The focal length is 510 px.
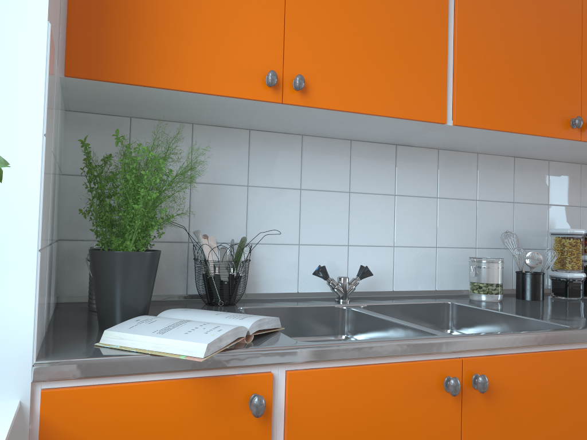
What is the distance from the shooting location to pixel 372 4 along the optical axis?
4.63ft

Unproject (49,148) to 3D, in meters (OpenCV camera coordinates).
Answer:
(-0.41, -0.12, 0.92)

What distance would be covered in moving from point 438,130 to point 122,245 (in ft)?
3.35

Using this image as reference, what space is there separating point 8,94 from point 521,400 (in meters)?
1.22

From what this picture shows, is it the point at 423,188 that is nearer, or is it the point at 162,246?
the point at 162,246

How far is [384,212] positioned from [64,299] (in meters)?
1.09

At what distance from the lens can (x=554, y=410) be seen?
1.20 meters

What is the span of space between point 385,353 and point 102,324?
1.94 feet

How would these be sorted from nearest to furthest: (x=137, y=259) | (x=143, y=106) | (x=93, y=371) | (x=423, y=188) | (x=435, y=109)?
1. (x=93, y=371)
2. (x=137, y=259)
3. (x=143, y=106)
4. (x=435, y=109)
5. (x=423, y=188)

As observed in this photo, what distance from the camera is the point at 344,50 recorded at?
1376 mm

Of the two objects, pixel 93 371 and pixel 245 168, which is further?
pixel 245 168

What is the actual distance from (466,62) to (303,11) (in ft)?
1.76

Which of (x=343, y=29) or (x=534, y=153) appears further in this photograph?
(x=534, y=153)

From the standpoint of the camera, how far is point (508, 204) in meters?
2.03

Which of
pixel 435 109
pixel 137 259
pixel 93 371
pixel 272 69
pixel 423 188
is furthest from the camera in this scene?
pixel 423 188

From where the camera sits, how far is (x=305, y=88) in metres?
1.33

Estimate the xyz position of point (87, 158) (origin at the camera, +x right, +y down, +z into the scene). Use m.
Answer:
(-0.41, -0.12, 1.09)

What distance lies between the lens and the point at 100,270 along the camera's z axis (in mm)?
1047

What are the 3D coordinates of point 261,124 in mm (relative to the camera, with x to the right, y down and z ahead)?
(-52, -279, 1577)

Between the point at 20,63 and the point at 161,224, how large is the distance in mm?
628

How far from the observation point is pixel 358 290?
178 centimetres

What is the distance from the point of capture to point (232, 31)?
1.26 meters

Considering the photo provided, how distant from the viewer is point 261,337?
104 cm
